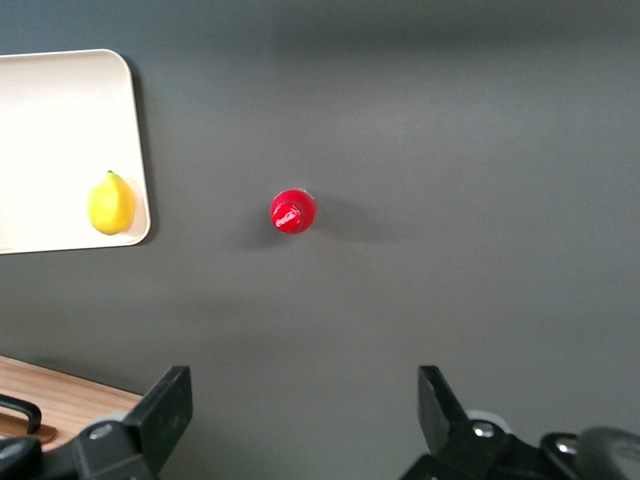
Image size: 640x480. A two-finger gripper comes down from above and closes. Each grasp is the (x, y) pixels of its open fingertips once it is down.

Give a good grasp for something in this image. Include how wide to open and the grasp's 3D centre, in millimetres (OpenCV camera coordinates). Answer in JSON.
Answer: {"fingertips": [[275, 191], [307, 237]], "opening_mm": 61, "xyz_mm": [-35, -28, 416]}

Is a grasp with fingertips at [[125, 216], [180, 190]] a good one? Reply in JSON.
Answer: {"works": false, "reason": "finger_hits_object"}

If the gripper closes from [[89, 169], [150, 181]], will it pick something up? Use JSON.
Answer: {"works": false, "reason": "slips"}

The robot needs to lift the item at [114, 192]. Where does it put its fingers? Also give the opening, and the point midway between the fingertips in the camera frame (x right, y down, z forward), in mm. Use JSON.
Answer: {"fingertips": [[86, 199], [146, 209]], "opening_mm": 85, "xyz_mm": [-288, -50, 531]}

